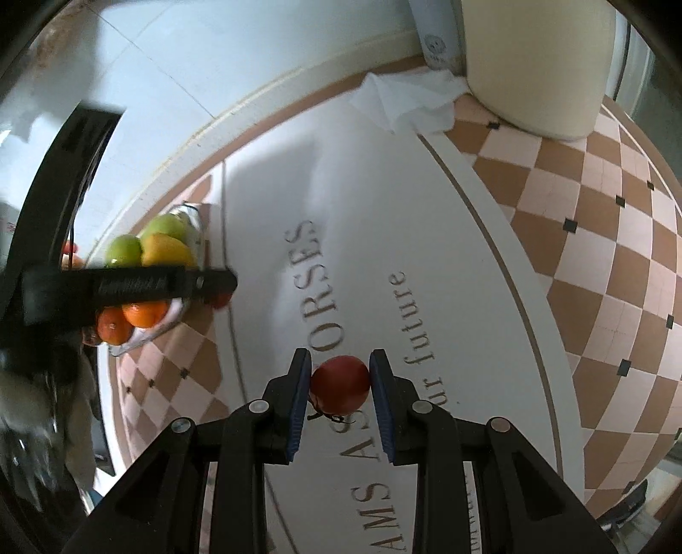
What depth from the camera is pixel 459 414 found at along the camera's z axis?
5.62 inches

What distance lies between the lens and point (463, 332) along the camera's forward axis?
15.7 cm

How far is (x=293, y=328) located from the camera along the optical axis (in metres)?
0.202

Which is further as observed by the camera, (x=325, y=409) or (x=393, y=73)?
(x=393, y=73)

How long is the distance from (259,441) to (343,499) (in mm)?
146

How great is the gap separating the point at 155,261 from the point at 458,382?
267mm

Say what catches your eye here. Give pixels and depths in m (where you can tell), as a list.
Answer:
- crumpled white tissue [405,102]: 0.213 m
- pale wall [192,64]
- cream box [533,64]
- bowl [188,211]: 0.263 m
- tablecloth [576,213]

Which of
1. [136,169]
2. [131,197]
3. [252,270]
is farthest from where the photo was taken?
[131,197]

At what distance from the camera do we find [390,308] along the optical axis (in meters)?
0.179

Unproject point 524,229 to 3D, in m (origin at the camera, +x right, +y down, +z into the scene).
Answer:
(0.136, -0.044, 0.156)

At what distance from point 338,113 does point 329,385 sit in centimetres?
28.4

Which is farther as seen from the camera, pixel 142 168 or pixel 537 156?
pixel 142 168

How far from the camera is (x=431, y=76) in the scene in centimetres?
21.5

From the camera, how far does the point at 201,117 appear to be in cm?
27.3

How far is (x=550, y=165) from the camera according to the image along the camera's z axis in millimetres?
155

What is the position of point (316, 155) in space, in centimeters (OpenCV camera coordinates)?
(-2.3, -13.8, 24.6)

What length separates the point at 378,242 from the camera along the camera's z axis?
0.196 m

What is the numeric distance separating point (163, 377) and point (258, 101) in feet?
1.216
